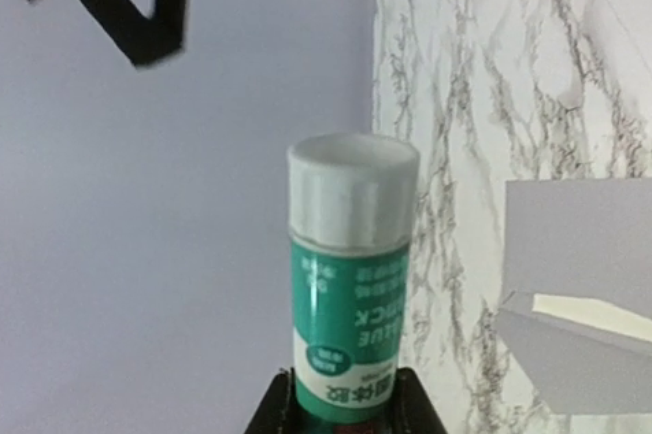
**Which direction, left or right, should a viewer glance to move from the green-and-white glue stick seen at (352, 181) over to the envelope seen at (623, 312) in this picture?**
right

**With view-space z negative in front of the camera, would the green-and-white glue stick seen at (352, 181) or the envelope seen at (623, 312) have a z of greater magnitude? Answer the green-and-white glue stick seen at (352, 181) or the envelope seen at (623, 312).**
the envelope

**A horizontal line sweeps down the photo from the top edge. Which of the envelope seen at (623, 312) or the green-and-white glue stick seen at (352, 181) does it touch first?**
the green-and-white glue stick

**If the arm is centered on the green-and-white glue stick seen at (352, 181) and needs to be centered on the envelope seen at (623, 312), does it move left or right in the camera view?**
right

